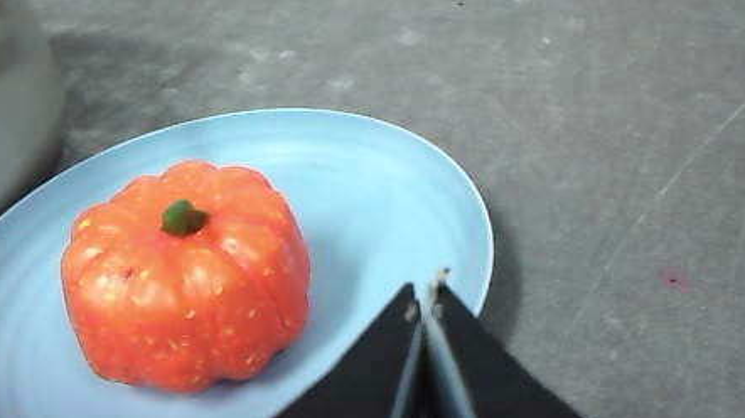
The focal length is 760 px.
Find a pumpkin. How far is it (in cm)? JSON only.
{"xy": [184, 268], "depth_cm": 23.2}
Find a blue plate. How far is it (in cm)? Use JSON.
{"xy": [386, 208], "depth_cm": 32.7}
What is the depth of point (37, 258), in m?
0.309
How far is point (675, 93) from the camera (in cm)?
39.3
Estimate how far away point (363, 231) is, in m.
0.319
